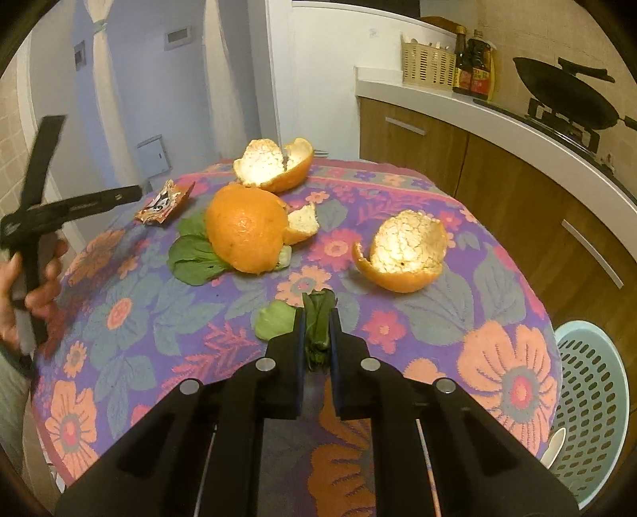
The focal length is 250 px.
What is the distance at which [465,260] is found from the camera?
0.191 meters

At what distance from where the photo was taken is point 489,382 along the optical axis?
4.49 inches

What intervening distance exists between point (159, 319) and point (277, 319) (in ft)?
0.363

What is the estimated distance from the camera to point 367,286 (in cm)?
18.2

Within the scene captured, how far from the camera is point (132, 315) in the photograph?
0.173 metres

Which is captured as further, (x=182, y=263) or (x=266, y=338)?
(x=182, y=263)

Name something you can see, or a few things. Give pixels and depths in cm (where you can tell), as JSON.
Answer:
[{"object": "green vegetable leaf", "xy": [316, 318], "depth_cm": 11.4}, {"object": "kitchen counter", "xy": [497, 119], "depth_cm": 26.2}, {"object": "pale green perforated trash basket", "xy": [593, 402]}]

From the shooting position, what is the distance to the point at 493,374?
118 millimetres

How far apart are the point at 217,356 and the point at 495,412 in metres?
0.187

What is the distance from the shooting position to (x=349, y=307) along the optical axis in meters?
0.170

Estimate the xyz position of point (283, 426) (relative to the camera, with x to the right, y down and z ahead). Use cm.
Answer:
(-1.9, 9.5, 11.4)

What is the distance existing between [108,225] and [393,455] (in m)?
0.474

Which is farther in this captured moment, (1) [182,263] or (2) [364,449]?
(1) [182,263]

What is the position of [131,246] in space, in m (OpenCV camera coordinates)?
(-0.239, -0.016, 0.249)

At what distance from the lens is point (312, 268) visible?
0.201 m

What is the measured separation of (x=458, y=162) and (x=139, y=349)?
553 millimetres

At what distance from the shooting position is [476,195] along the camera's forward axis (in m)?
0.386

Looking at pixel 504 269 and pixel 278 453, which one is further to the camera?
pixel 504 269
